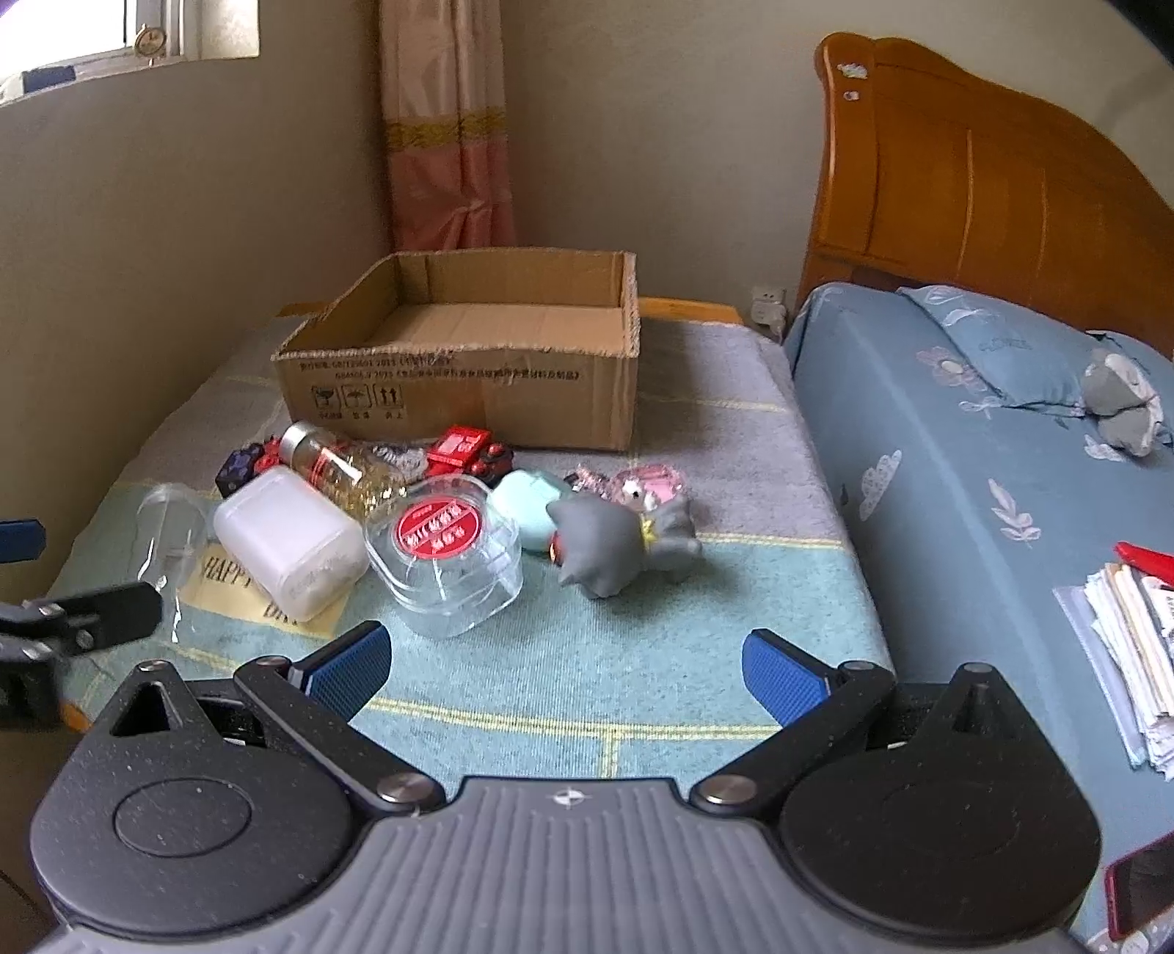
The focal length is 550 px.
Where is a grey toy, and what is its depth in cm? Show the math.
Pixel: (605, 544)
Endpoints: (552, 556), (691, 519)
Span in the image = √((691 − 552)² + (556 − 519)²) = 144 px
Actual span ≈ 7.2 cm
Depth = focal length × actual span ÷ span in the image = 550 × 7.2 ÷ 144 = 27.5 cm
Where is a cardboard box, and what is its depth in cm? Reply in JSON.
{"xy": [552, 326], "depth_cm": 50.3}
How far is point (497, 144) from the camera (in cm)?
87.7
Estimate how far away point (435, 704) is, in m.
0.239
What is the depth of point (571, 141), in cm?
105.2
